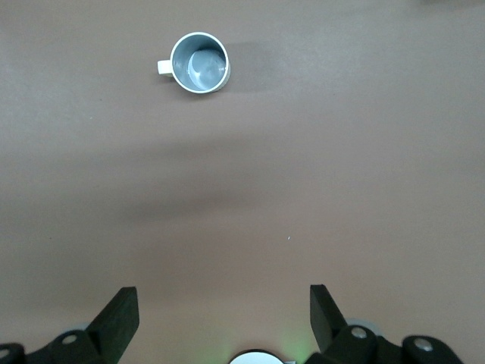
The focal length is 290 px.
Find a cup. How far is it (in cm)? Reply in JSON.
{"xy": [199, 66], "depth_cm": 50.6}
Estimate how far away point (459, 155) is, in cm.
52.9
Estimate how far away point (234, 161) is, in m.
0.553
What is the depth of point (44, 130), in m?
0.551
